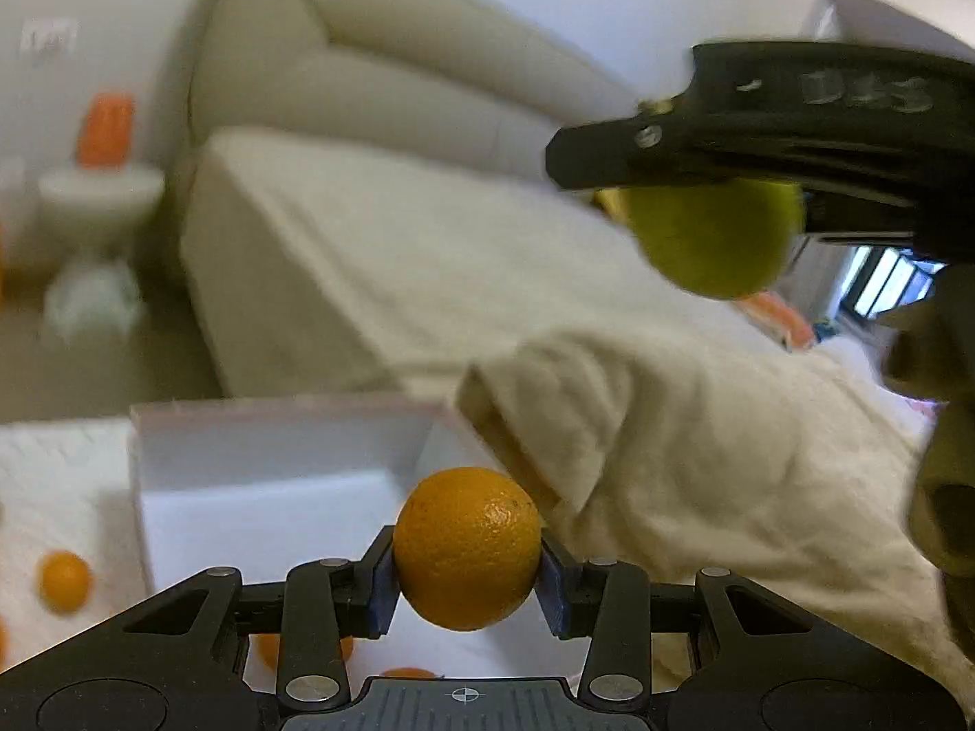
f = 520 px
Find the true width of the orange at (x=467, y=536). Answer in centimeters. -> 3.7 cm
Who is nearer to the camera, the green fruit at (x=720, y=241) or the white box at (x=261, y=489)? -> the green fruit
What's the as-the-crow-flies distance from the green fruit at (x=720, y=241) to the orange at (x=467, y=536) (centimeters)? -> 9.9 cm
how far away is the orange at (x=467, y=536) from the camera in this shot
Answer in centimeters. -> 11.9 cm
